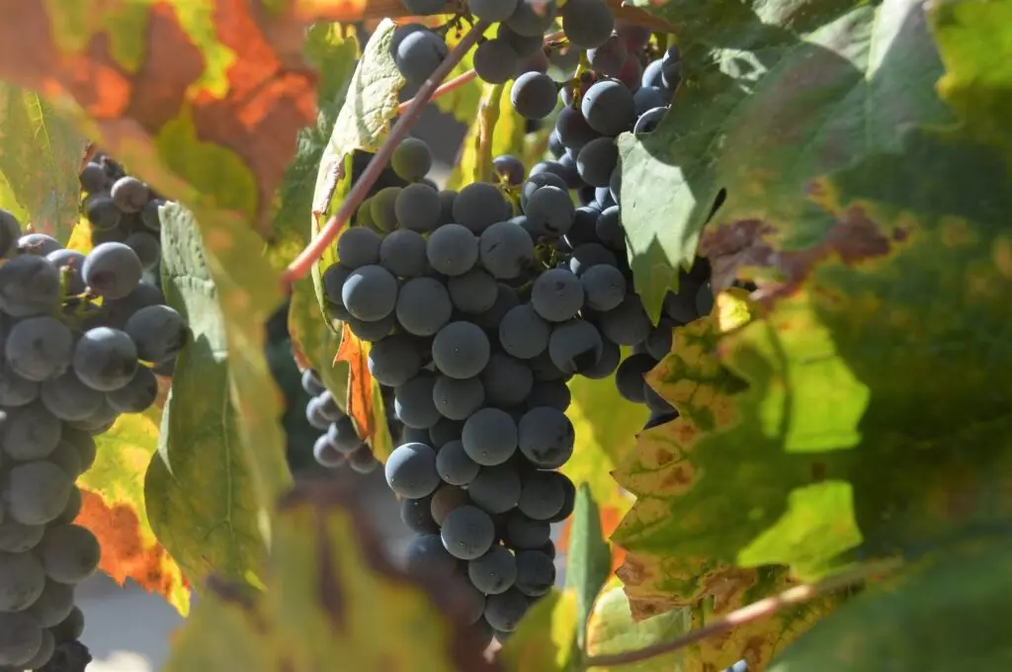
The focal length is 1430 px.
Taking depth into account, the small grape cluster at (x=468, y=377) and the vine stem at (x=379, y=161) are 6.0 cm apart.
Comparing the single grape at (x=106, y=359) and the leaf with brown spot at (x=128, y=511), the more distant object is the leaf with brown spot.
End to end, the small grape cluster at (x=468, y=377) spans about 12.2 cm.
